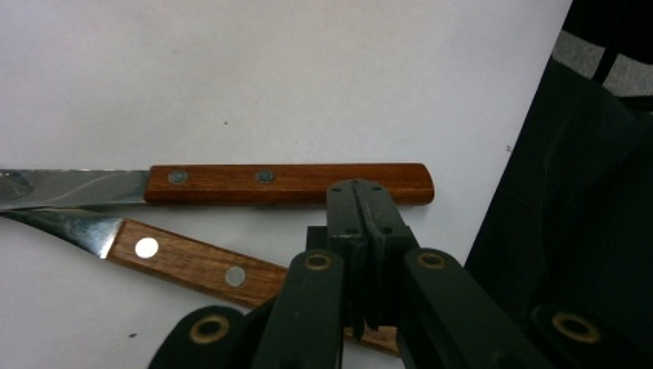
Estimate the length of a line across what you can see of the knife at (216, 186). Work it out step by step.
Actual span: about 1.3 cm
Endpoints: (216, 164), (217, 203)
Span in pixels = sqrt((217 - 216)^2 + (203 - 164)^2) = 39 px
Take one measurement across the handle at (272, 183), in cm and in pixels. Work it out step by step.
Actual span: about 9.6 cm
Endpoints: (148, 183), (431, 183)
Span in pixels = 431 - 148 = 283 px
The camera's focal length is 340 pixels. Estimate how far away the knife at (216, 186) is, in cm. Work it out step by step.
Depth = focal length * actual span / span in pixels = 340 * 1.3 / 39 = 11.3 cm
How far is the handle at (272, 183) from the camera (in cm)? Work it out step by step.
Depth = focal length * actual span / span in pixels = 340 * 9.6 / 283 = 11.5 cm
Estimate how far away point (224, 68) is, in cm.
14.0
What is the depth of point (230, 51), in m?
0.144
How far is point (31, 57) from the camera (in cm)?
12.6
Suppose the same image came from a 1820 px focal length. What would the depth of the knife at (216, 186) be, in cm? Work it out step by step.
Depth = focal length * actual span / span in pixels = 1820 * 1.3 / 39 = 60.7 cm
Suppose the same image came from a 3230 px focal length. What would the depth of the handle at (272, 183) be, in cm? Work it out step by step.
Depth = focal length * actual span / span in pixels = 3230 * 9.6 / 283 = 109.6 cm
